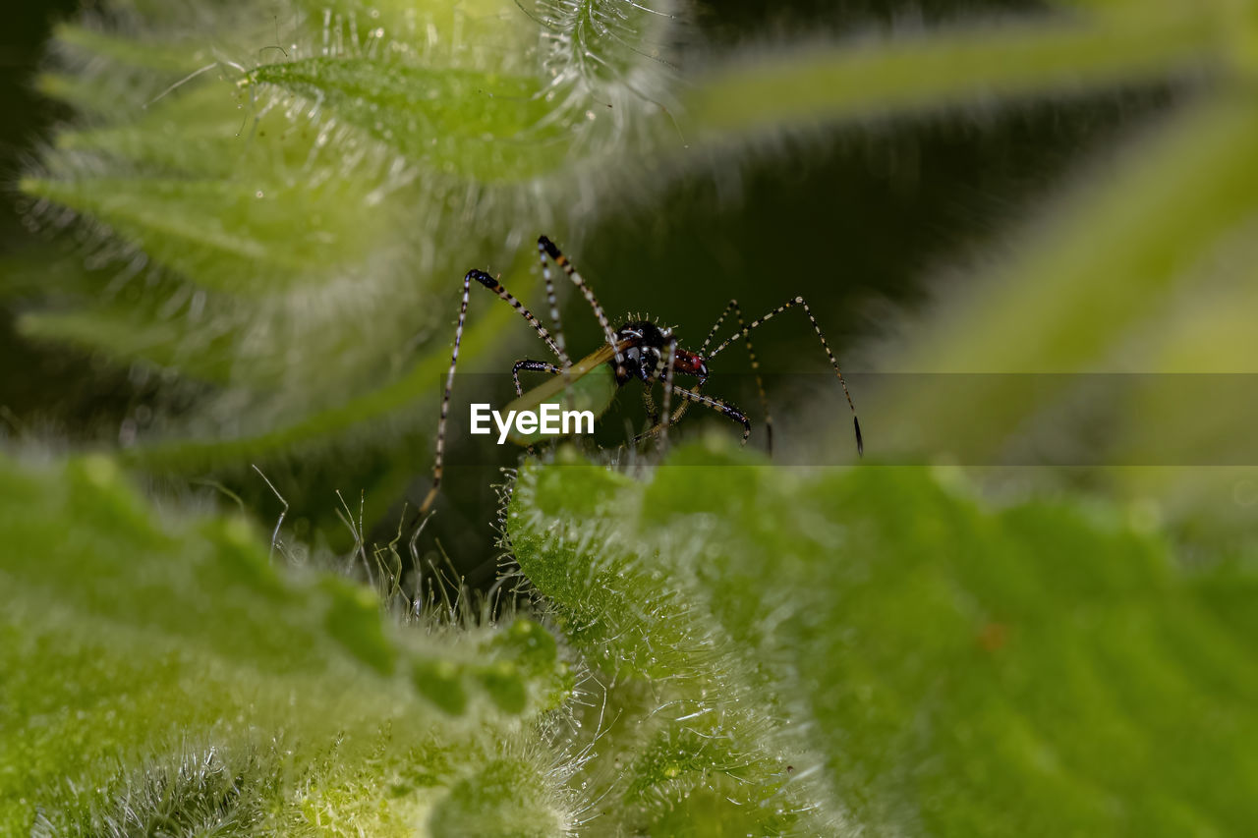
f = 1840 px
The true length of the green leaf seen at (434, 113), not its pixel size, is 0.8 in.
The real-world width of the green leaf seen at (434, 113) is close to 0.2 in.
